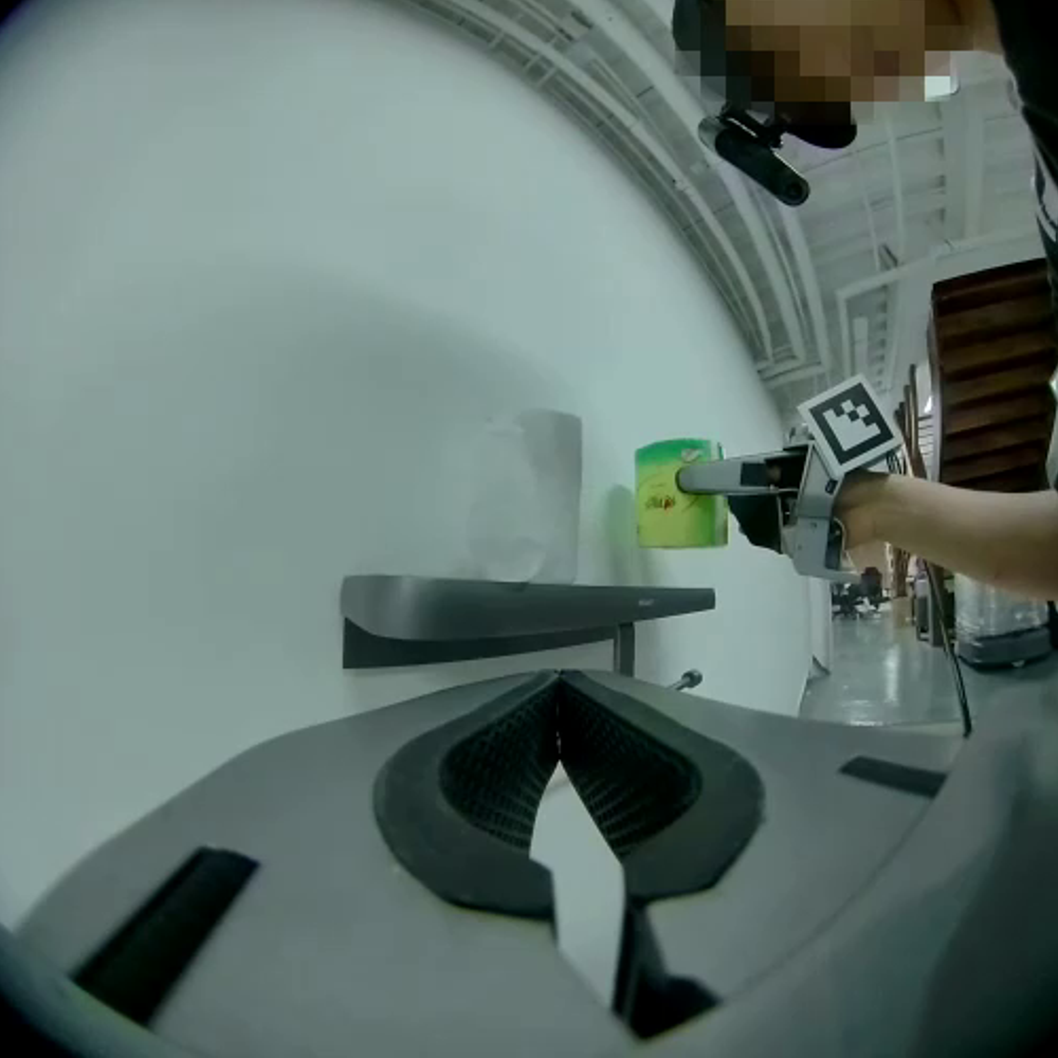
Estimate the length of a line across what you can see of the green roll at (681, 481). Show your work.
True span ≈ 10.3 cm
Edges: (681, 439), (681, 549)
Span in pixels = 549 - 439 = 110 px
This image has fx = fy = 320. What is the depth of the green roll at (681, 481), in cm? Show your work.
Depth = focal length × true span / span in pixels = 320 × 10.3 / 110 = 30.0 cm
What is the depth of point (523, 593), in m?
0.12
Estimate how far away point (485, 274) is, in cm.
26.4
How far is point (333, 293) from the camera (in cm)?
16.4
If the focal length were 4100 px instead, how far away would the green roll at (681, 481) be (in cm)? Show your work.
Depth = focal length × true span / span in pixels = 4100 × 10.3 / 110 = 383.9 cm
